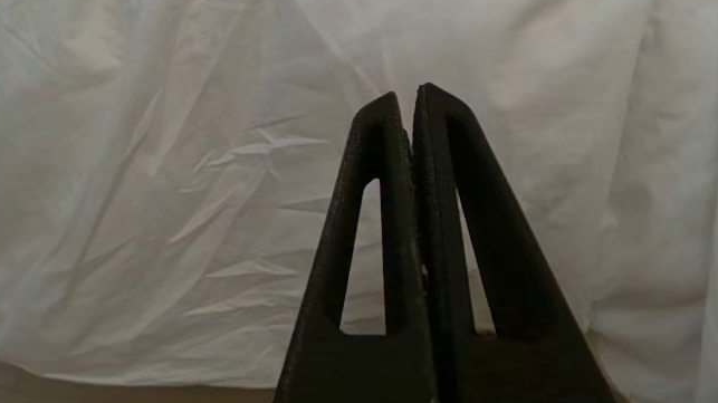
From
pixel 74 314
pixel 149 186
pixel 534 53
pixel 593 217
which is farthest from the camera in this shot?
pixel 74 314

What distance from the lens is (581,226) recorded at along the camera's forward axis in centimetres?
44.9

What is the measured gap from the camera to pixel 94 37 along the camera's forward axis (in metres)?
0.476

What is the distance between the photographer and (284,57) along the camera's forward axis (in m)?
0.447

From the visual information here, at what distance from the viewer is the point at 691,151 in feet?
1.390

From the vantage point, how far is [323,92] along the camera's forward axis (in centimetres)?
44.3

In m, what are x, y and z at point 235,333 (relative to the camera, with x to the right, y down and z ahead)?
(-0.093, 0.098, 0.557)

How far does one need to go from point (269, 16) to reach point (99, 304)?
25.5 cm

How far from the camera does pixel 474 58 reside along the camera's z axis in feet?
1.341

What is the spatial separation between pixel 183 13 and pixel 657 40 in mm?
289

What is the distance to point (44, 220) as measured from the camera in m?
0.534

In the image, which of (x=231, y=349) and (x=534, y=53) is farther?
(x=231, y=349)

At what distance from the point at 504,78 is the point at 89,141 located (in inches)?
11.16

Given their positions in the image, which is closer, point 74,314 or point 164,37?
point 164,37

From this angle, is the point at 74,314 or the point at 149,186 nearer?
the point at 149,186

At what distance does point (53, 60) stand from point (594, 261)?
380 millimetres

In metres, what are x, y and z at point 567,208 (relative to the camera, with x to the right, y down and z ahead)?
(0.126, 0.003, 0.442)

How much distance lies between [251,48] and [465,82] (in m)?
0.138

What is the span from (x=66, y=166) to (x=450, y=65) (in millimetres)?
281

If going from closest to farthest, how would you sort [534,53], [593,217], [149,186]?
[534,53], [593,217], [149,186]

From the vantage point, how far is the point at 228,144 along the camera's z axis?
1.597ft

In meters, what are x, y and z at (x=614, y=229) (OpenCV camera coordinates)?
(0.158, 0.017, 0.454)

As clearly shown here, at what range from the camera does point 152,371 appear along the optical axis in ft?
1.875
